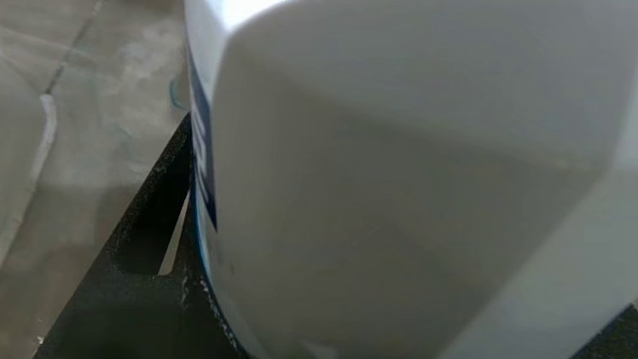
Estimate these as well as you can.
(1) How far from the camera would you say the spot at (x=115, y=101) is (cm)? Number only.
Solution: 30.0
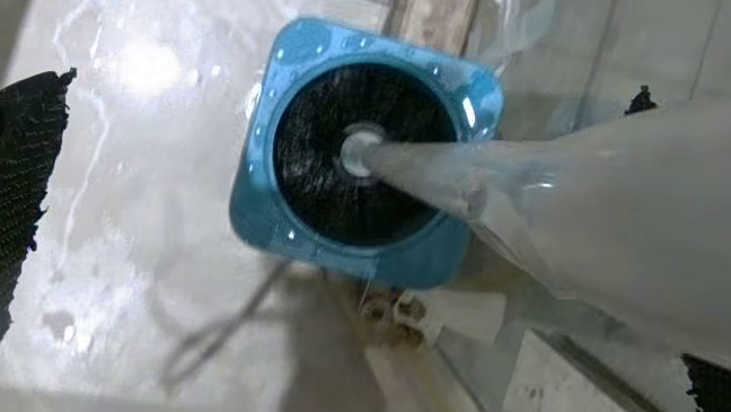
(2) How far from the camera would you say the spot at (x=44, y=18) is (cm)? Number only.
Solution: 44.0
